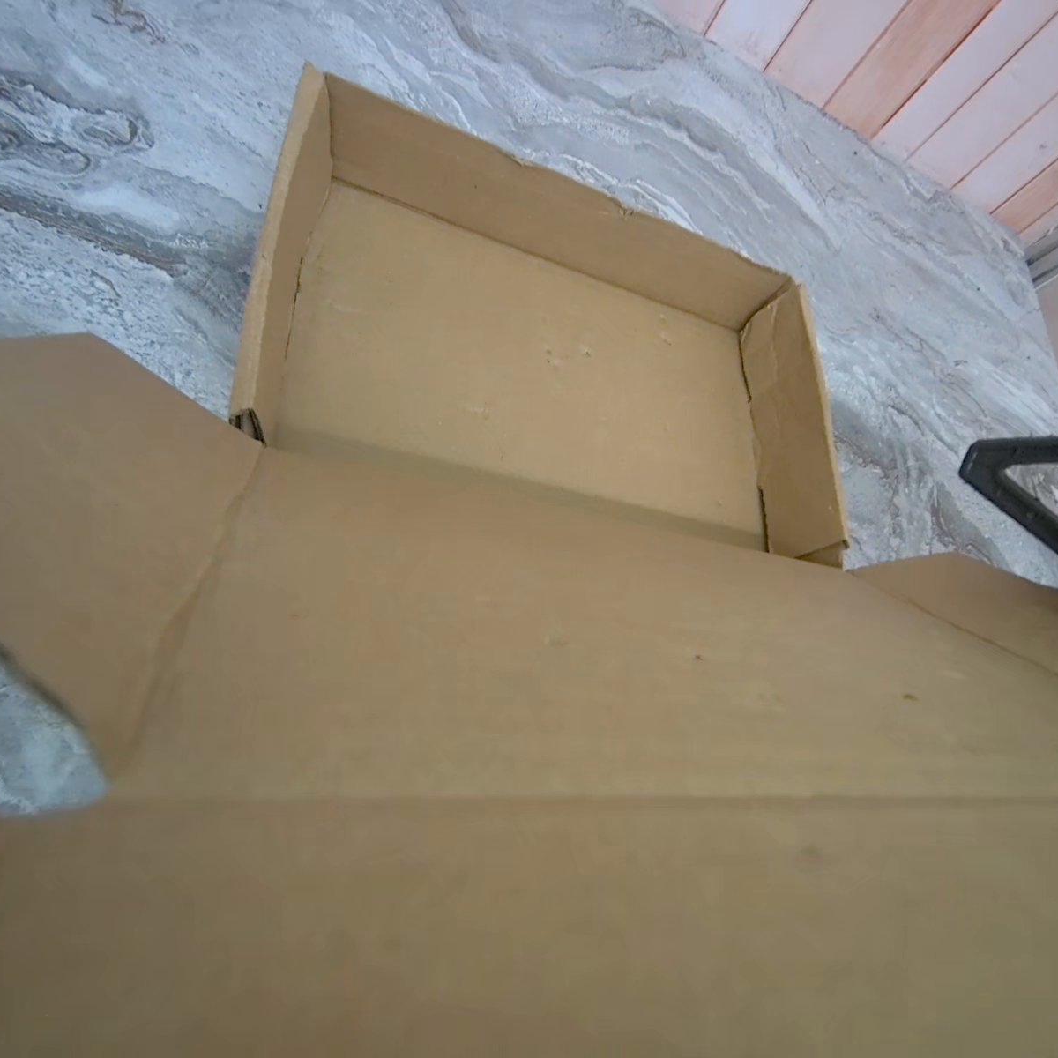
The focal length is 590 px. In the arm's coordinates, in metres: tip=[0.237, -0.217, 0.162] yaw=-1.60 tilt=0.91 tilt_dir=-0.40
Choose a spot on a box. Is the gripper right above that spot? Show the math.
Box: pixel (490, 324)
Where the gripper would land: (373, 829)
Error right in the image ≈ 0.036 m
Error up in the image ≈ 0.225 m
Image right, in the arm's axes = (cos(yaw), sin(yaw)) = (cos(-1.60), sin(-1.60)) = (-0.029, -1.000)
Image up, in the arm's axes = (-sin(yaw), cos(yaw)) = (1.000, -0.029)
Move = error right × image right + error up × image up = 0.036 × (-0.029, -1.000) + 0.225 × (1.000, -0.029) = (0.224, -0.043) m
Target = tip + move = (0.237, -0.217) + (0.224, -0.043) = (0.461, -0.260) m
Distance to move = √(0.224² + (-0.043)²) = 0.228 m
Lined up (within 0.02 m)? 0.228 ≥ 0.02, so no
